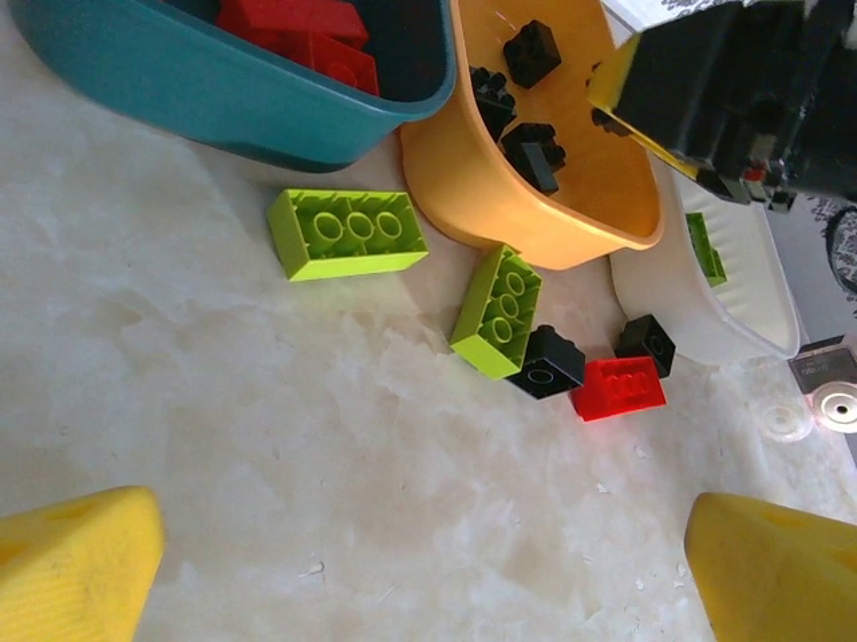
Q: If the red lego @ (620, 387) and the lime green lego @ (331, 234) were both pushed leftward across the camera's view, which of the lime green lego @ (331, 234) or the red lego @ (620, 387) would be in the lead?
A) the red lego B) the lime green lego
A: B
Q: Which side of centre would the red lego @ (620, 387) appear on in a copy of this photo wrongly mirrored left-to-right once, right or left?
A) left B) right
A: A
